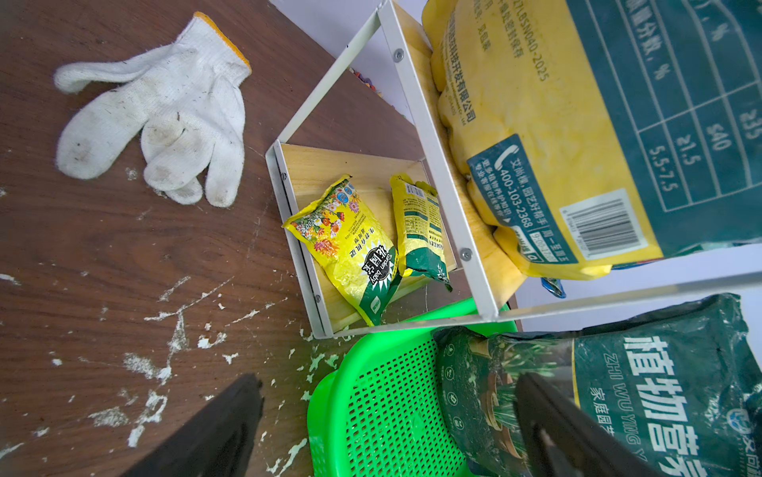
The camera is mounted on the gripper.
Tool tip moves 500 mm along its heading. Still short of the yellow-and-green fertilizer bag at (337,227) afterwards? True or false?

False.

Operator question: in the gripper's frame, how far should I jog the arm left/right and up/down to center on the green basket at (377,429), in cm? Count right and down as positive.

[-0.8, 23.2]

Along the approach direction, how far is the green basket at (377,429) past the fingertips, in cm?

11.4

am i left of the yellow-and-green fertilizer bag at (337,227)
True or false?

False.

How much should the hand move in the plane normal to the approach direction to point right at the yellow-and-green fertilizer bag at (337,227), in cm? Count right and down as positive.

[-4.8, 3.0]

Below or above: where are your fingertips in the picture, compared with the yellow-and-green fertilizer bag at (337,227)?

Below.

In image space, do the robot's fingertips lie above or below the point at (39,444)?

Above.

